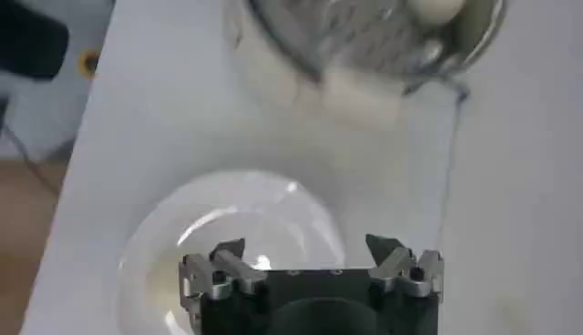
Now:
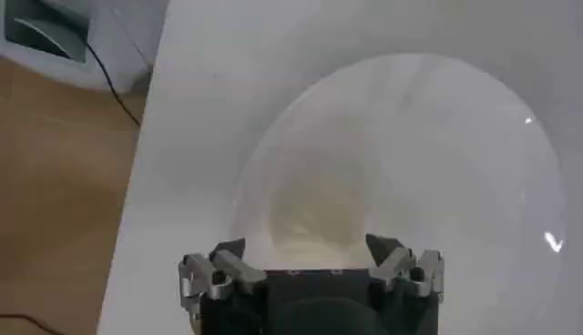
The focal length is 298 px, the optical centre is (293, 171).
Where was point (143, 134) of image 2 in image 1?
[53, 229]
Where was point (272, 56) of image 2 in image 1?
[148, 173]
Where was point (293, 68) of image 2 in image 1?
[162, 179]
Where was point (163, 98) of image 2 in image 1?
[69, 204]
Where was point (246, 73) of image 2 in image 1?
[129, 184]
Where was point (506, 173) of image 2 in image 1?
[309, 235]
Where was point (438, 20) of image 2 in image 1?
[259, 143]
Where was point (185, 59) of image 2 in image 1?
[86, 178]
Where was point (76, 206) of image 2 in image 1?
out of view
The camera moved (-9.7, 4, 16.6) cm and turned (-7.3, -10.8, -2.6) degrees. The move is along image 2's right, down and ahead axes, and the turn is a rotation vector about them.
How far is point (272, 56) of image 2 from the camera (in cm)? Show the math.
Match in image 1: (148, 173)
Lens distortion: small
Corrected for the turn = (148, 173) rotated by (7.3, 10.8, 2.6) degrees = (212, 131)
Disparity in y = 131 − 56 = 75 px
Pixels from centre = 131 − 171 = -40 px
Depth = (focal length × move down − pixels from centre × move ahead) / disparity = (298 × 4 − (-40) × 16.6) / 75 = (1192 − (-664)) / 75 = 1856 / 75 = 24.7 cm
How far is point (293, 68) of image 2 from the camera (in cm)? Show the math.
Match in image 1: (162, 179)
Lens distortion: small
Corrected for the turn = (162, 179) rotated by (7.3, 10.8, 2.6) degrees = (225, 137)
Disparity in y = 137 − 68 = 69 px
Pixels from centre = 137 − 171 = -34 px
Depth = (focal length × move down − pixels from centre × move ahead) / disparity = (298 × 4 − (-34) × 16.6) / 69 = (1192 − (-564.4)) / 69 = 1756.4 / 69 = 25.5 cm
